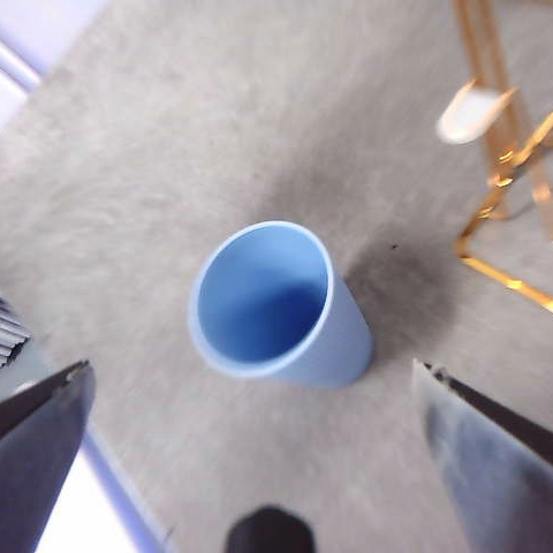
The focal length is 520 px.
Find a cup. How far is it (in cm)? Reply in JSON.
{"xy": [273, 313], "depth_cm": 33.7}
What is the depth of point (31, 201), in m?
0.585
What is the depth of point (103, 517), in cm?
6.9
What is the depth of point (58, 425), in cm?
9.5
